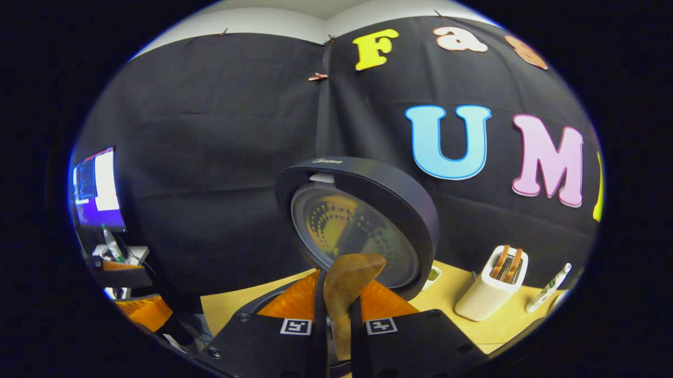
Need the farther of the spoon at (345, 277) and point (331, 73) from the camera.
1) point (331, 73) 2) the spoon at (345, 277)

1) point (331, 73)

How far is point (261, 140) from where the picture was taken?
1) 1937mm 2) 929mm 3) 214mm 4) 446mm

2) 929mm

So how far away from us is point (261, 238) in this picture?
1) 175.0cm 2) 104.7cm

2) 104.7cm

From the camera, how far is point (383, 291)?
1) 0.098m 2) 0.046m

1) 0.098m

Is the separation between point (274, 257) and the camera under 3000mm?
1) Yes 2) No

1) Yes

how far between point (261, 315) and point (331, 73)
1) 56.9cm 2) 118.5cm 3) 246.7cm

2) 118.5cm

